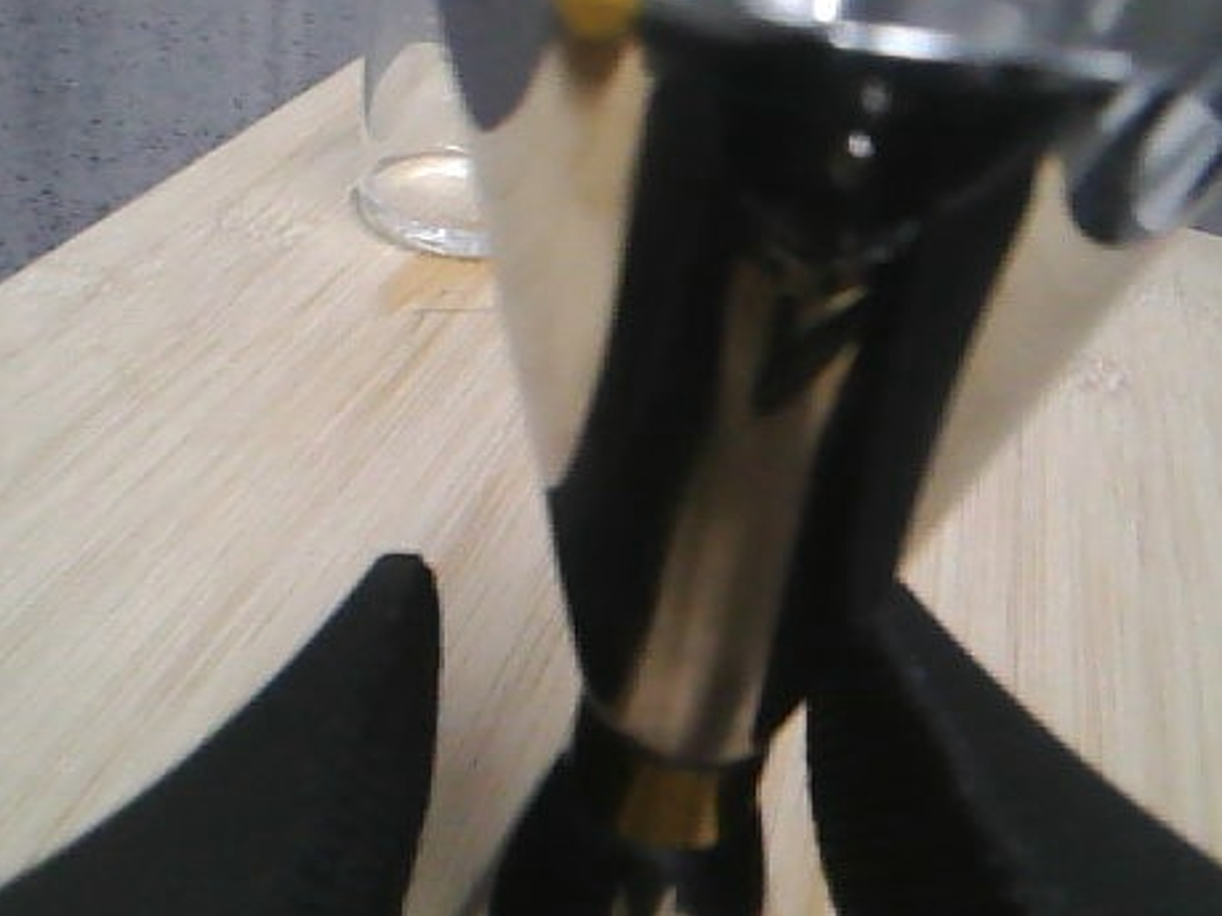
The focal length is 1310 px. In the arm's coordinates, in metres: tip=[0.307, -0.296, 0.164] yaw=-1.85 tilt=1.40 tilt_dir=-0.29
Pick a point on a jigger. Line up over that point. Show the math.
Jigger: at (847, 169)
Spot straight below the gripper: (631, 646)
Gap right in the picture ≈ 0.002 m
Gap up in the picture ≈ -0.034 m, ignoring height (the point only appears above the landing spot because of the viewpoint)
Picture right, in the arm's axes = (cos(yaw), sin(yaw)) = (cos(-1.85), sin(-1.85)) = (-0.276, -0.961)
Picture up, in the arm's axes = (-sin(yaw), cos(yaw)) = (0.961, -0.276)
Move = gap right × picture right + gap up × picture up = 0.002 × (-0.276, -0.961) + (-0.034) × (0.961, -0.276) = (-0.033, 0.007) m
Goal = tip + move = (0.307, -0.296) + (-0.033, 0.007) = (0.274, -0.289) m
Distance to move = √((-0.033)² + 0.007²) = 0.034 m
Lined up to begin with (within 0.02 m)? 0.034 ≥ 0.02, so no
